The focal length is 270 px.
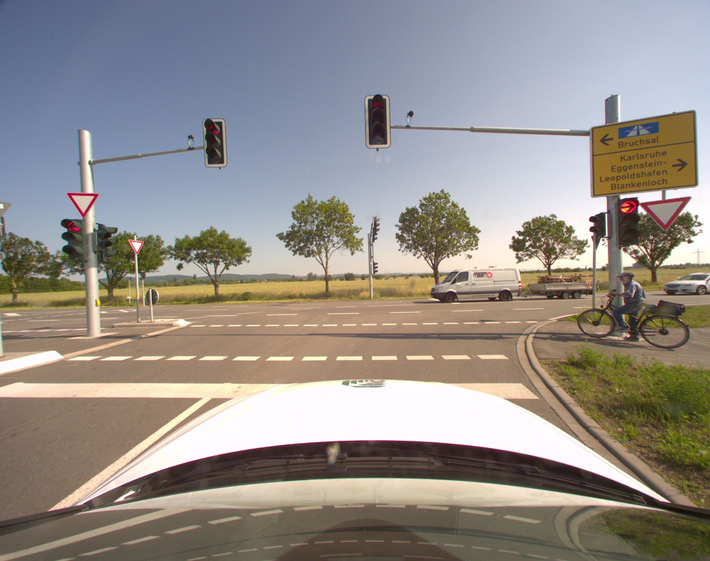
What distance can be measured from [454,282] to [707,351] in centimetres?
1241

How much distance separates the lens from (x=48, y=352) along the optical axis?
18.1 feet

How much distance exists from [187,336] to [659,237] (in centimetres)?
4902

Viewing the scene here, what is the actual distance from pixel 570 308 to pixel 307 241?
96.0 ft

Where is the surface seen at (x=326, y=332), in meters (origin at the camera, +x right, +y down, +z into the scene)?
(-0.99, 1.58, 7.86)

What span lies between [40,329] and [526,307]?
21.0 metres

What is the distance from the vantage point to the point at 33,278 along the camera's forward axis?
126 feet

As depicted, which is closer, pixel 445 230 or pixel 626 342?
pixel 626 342

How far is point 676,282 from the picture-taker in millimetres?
18774

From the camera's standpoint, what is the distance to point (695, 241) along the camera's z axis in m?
30.7

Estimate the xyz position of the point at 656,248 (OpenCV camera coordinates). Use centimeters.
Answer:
(3566, -366, 3194)

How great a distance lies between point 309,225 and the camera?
103 ft

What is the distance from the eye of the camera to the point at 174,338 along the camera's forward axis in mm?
7502

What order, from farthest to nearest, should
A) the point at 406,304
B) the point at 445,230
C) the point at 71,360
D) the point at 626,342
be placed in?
the point at 445,230 > the point at 406,304 > the point at 626,342 > the point at 71,360

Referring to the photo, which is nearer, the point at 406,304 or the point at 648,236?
the point at 406,304

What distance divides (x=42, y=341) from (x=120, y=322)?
442cm

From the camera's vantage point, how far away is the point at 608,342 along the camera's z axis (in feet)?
20.4

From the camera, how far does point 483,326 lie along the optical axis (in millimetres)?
8289

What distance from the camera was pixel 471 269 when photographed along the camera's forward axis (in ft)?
58.7

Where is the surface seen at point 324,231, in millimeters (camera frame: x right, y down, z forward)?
(-4853, -6422, 36422)

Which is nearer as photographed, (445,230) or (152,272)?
(445,230)

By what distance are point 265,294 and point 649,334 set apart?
112 feet

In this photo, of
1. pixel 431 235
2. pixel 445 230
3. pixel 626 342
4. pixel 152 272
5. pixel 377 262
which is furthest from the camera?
pixel 152 272
